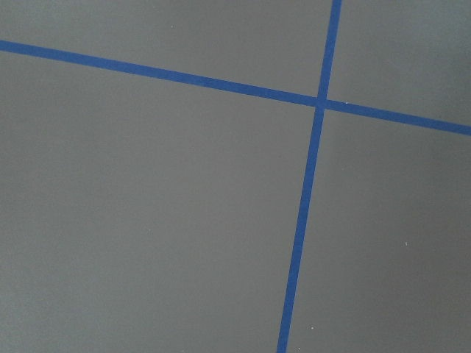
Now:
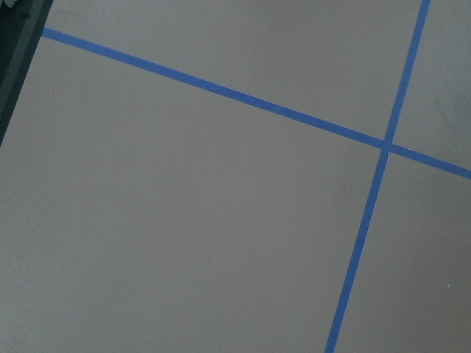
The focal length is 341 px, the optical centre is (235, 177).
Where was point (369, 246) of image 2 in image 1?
[314, 214]
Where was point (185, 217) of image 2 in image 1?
[111, 210]
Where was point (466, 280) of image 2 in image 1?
[425, 235]
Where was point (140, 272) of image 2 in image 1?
[71, 274]
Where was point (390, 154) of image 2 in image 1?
[326, 111]
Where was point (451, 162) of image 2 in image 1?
[395, 111]
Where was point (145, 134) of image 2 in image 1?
[53, 128]
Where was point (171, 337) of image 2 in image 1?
[116, 337]
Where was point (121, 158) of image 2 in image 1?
[31, 157]
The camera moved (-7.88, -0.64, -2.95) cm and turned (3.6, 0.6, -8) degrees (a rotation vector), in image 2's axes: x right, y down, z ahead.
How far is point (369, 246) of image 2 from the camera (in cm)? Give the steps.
Same point in image 1: (314, 214)
Lens distortion: small
With the camera's turn undone = (314, 214) rotated by (-3.6, -0.6, 8) degrees = (304, 246)
Disparity in x = 304 - 369 = -65 px
Pixels from centre = 304 - 235 = 69 px
Depth = (focal length × move right - pixels from centre × move ahead) / disparity = (341 × (-7.88) - 69 × (-2.95)) / (-65) = (-2687.08 - (-203.55)) / (-65) = -2483.53 / (-65) = 38.2 cm
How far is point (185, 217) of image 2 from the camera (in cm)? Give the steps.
Same point in image 1: (111, 210)
Lens distortion: small
With the camera's turn undone = (111, 210) rotated by (-3.6, -0.6, 8) degrees = (101, 214)
Disparity in x = 101 - 185 = -84 px
Pixels from centre = 101 - 235 = -134 px
Depth = (focal length × move right - pixels from centre × move ahead) / disparity = (341 × (-7.88) - (-134) × (-2.95)) / (-84) = (-2687.08 - 395.3) / (-84) = -3082.38 / (-84) = 36.7 cm
